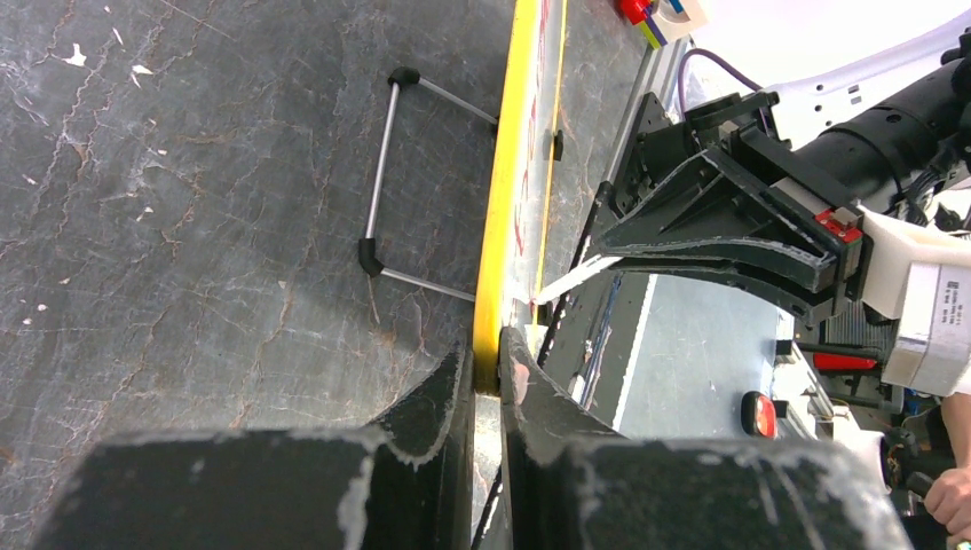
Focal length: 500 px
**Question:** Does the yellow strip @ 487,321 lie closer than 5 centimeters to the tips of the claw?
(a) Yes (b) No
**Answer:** (a) Yes

